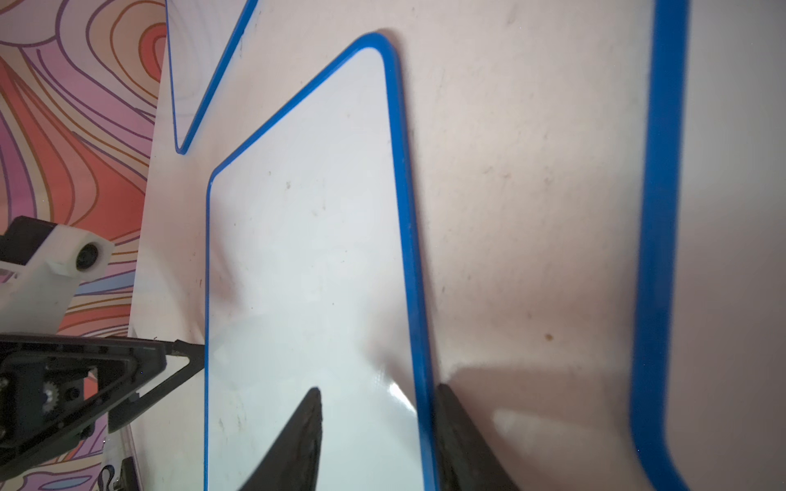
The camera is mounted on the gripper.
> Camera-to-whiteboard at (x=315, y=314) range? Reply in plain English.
The whiteboard at (x=315, y=314) lies at roughly 14.9 cm from the camera.
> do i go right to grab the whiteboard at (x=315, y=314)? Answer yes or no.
no
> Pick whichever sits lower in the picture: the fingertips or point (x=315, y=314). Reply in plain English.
The fingertips are lower in the picture.
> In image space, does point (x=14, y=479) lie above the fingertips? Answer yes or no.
No.
